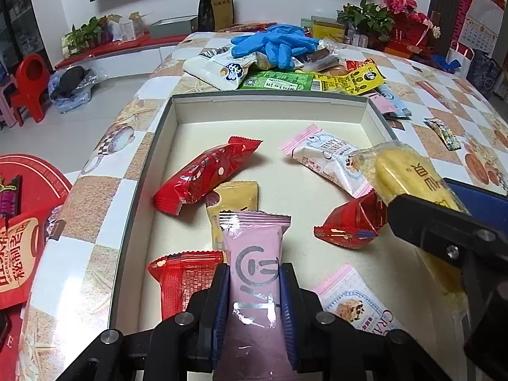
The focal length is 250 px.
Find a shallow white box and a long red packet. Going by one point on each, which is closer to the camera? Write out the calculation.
Shallow white box: at (267, 105), depth ≈ 23.5 cm
Long red packet: at (205, 175), depth ≈ 17.4 cm
Comparison: 17.4 < 23.5
Answer: long red packet
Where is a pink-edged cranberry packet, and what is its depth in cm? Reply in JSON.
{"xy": [330, 159], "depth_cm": 18.0}
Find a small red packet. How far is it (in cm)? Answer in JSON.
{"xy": [356, 221], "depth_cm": 14.5}
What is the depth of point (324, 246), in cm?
16.4
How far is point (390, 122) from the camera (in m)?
0.26
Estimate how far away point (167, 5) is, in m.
1.20
